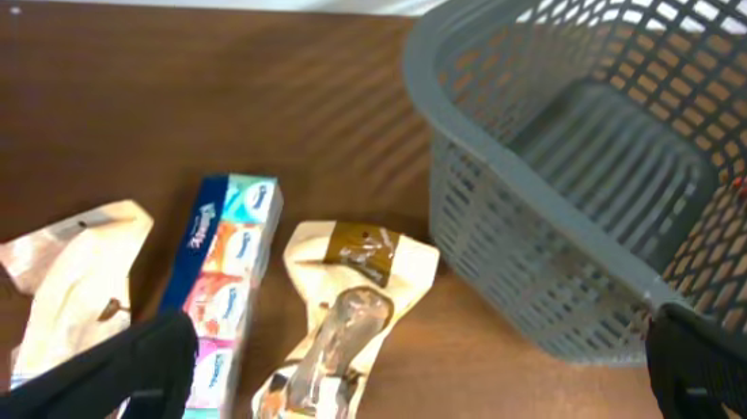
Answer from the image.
Measured left/right from the fingertips, the tissue pack located at column 223, row 275 sits 19.1 cm to the left.
The cream snack packet located at column 345, row 324 is located 33.6 cm from the end effector's fingertips.
The distance from the fingertips to the crumpled paper bag located at column 68, row 269 is 42.8 cm.
The depth of the tissue pack located at column 223, row 275 is 39.5 cm.
